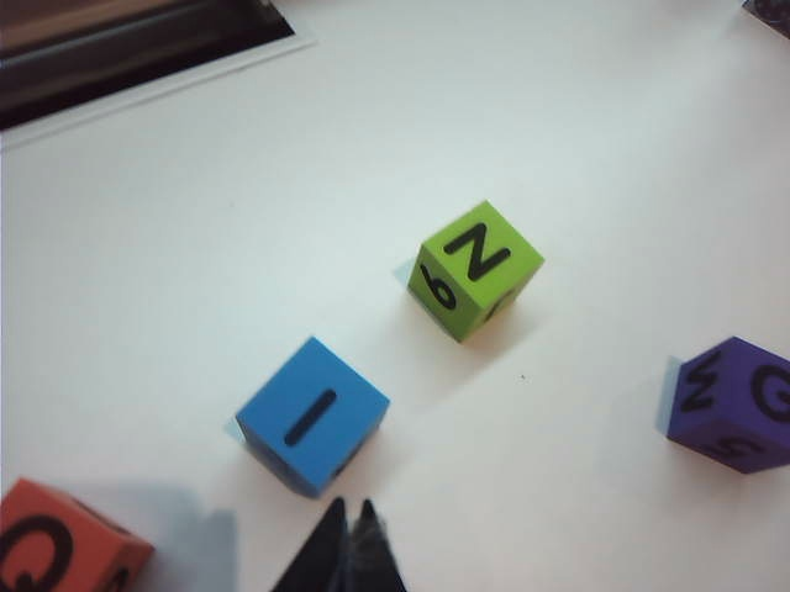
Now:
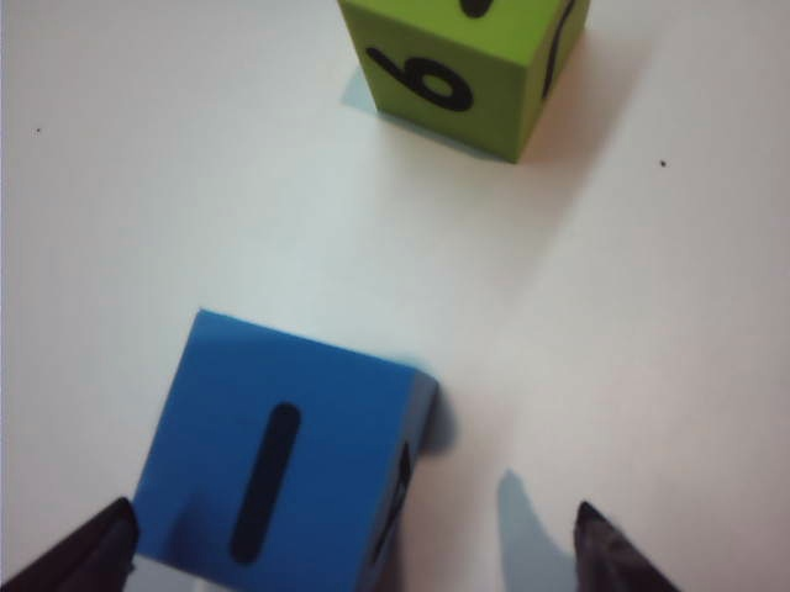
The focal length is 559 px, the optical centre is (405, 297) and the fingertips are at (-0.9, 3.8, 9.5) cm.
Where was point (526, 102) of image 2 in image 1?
[476, 320]
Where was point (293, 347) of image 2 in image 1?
[346, 370]
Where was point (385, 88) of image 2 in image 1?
[418, 281]
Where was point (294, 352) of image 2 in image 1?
[345, 372]
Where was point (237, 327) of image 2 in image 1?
[325, 352]
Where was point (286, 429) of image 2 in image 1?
[328, 400]
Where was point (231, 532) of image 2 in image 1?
[288, 431]
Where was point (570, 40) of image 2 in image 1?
[506, 302]
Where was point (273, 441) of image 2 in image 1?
[320, 403]
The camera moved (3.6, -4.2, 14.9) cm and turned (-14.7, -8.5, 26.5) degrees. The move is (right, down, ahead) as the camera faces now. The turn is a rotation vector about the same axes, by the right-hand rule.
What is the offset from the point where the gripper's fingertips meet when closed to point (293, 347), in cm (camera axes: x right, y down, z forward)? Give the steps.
In image 1: (346, 370)
Lens distortion: small
Without the rotation = (346, 370) rotated by (14.7, 8.5, -26.5) degrees = (433, 230)
Parallax in x = 433 - 293 = 140 px
Pixels from centre = 433 - 405 = 28 px
Depth = (focal length * move right - pixels from centre * move ahead) / parallax = (559 * 3.6 - 28 * 14.9) / 140 = (2012.4 - 417.2) / 140 = 1595.2 / 140 = 11.4 cm
Right of the camera = (x - centre x) * depth / focal length = (293 - 405) * 11.4 / 559 = -2.3 cm
Down from the camera = (y - centre y) * depth / focal length = (347 - 297) * 11.4 / 559 = 1.0 cm
From the fingertips = (right, down, depth) - fingertips = (-2.3, 1.0, 11.4) - (-0.9, 3.8, 9.5) = (-1.4, -2.8, 1.9) cm
Between the fingers? no
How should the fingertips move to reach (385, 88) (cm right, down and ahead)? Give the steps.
In image 1: (418, 281)
Lens distortion: small
Without the rotation = (418, 281) rotated by (14.7, 8.5, -26.5) degrees = (459, 113)
Parallax in x = 459 - 385 = 74 px
Pixels from centre = 459 - 405 = 54 px
Depth = (focal length * move right - pixels from centre * move ahead) / parallax = (559 * 3.6 - 54 * 14.9) / 74 = (2012.4 - 804.6) / 74 = 1207.8 / 74 = 16.3 cm
Right of the camera = (x - centre x) * depth / focal length = (385 - 405) * 16.3 / 559 = -0.6 cm
Down from the camera = (y - centre y) * depth / focal length = (88 - 297) * 16.3 / 559 = -6.1 cm
From the fingertips = (right, down, depth) - fingertips = (-0.6, -6.1, 16.3) - (-0.9, 3.8, 9.5) = (0.3, -9.9, 6.8) cm
Between the fingers? no
